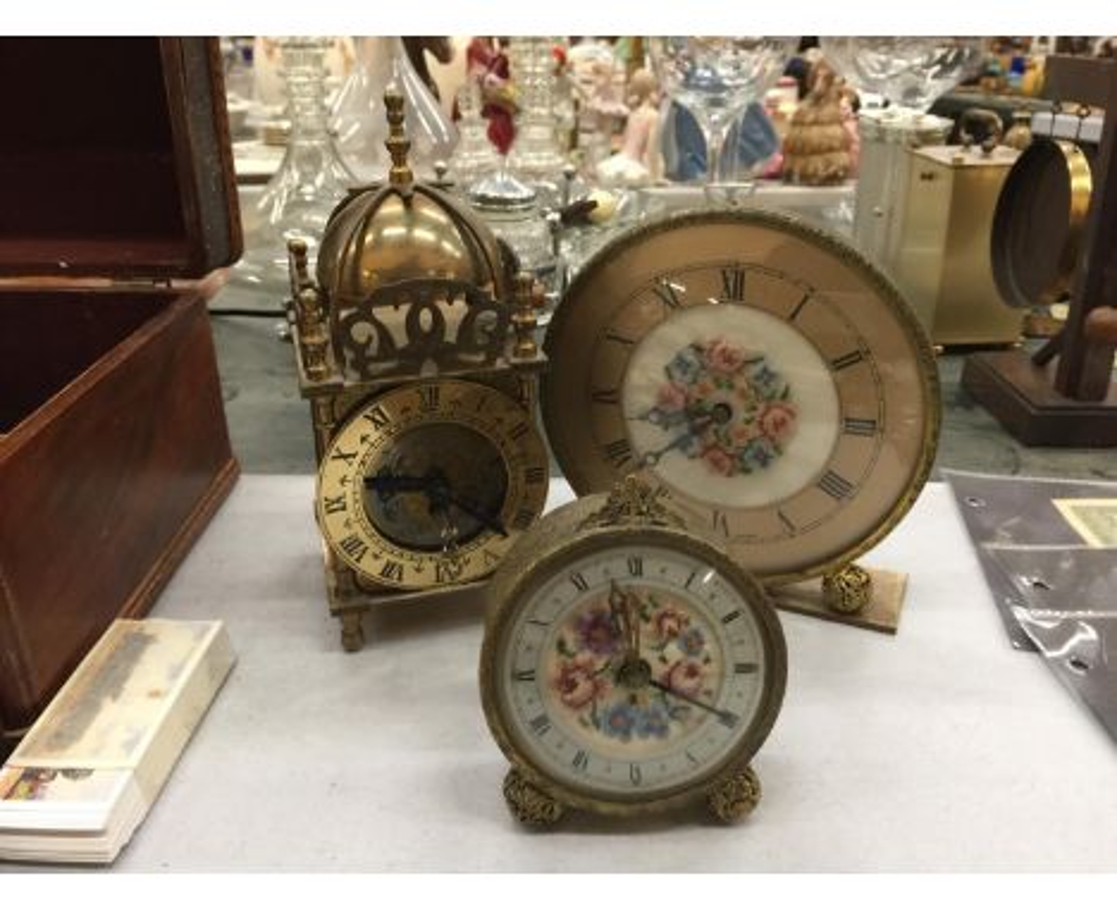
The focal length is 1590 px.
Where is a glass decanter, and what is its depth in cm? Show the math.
Position in the image: (297, 173)
Opposite edges: (275, 282), (323, 39)
Apparent span = sqrt((323 - 275)^2 + (282 - 39)^2) = 248 px
Real span ≈ 13.0 cm
Distance = focal length * real span / apparent span = 1590 * 13.0 / 248 = 83.3 cm
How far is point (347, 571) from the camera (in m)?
0.52
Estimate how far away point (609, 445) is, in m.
0.53
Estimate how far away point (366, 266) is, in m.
0.50
